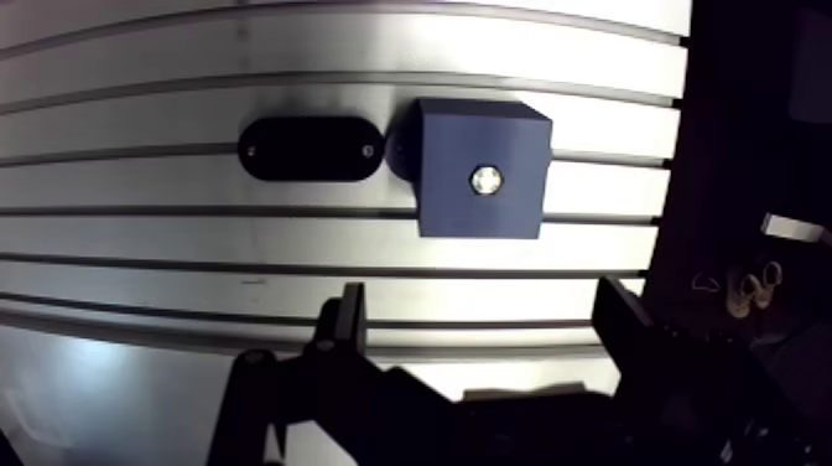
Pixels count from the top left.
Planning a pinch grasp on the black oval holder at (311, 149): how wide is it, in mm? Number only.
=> 46
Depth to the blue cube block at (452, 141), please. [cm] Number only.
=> 25.9
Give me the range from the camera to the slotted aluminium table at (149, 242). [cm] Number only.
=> 36.2
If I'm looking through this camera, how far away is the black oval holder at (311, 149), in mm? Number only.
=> 317
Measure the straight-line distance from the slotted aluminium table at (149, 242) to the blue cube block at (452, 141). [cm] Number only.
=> 26.8
